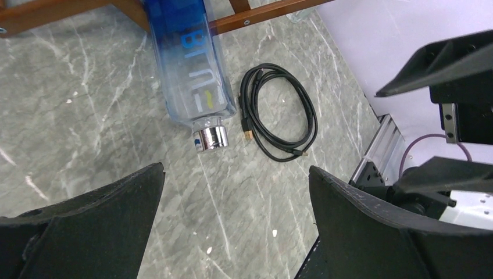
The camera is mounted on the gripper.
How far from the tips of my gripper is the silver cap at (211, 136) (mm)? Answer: 102 mm
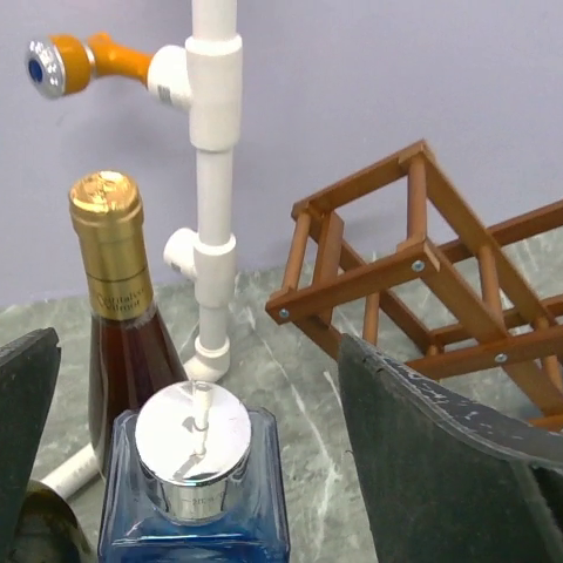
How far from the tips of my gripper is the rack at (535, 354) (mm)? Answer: 295 mm
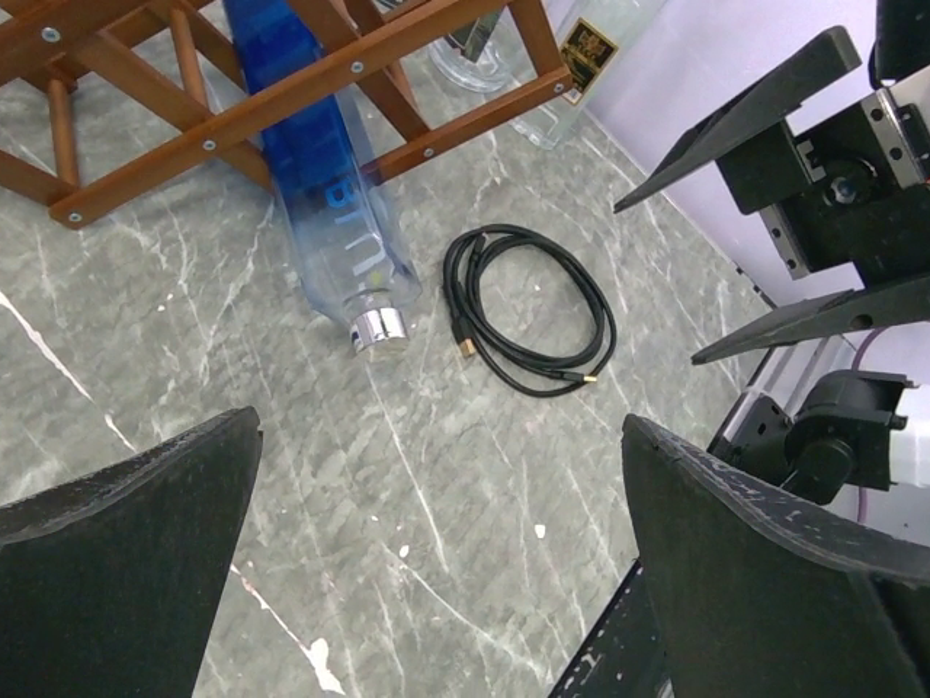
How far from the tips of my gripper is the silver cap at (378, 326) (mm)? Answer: 237 mm
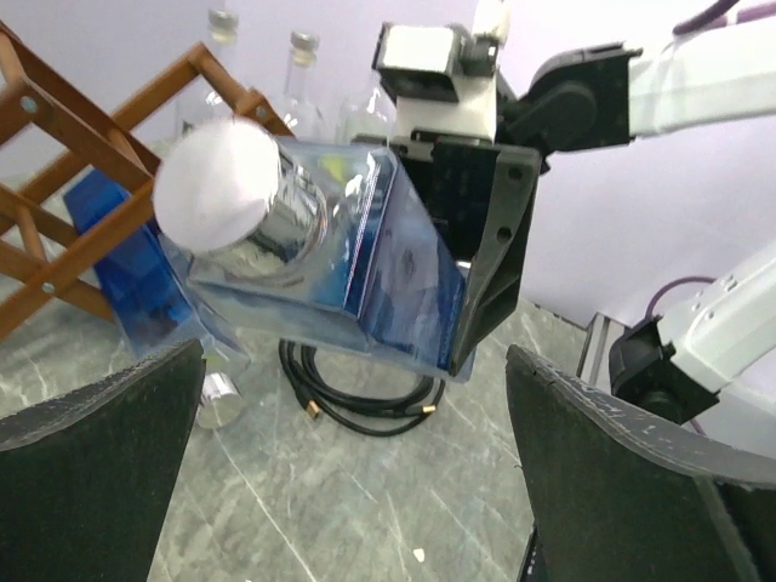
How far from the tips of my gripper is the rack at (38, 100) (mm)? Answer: 292 mm
